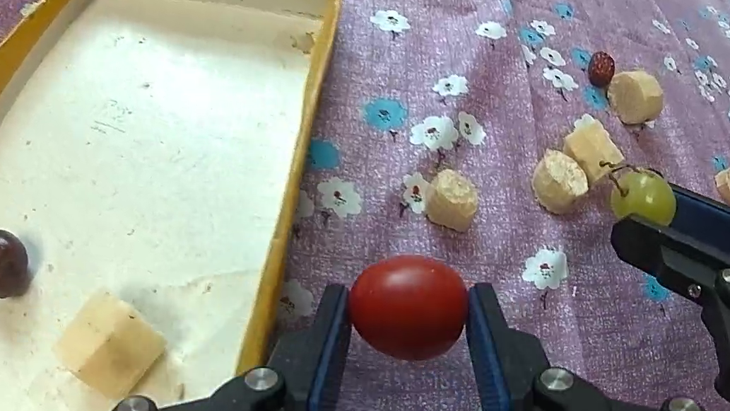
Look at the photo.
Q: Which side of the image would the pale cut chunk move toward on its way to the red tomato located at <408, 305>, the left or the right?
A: Right
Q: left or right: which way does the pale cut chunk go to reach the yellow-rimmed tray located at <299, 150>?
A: Right
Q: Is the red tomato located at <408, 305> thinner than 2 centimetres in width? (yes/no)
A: No
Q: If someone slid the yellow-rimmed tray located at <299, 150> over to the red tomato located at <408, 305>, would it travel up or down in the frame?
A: Down
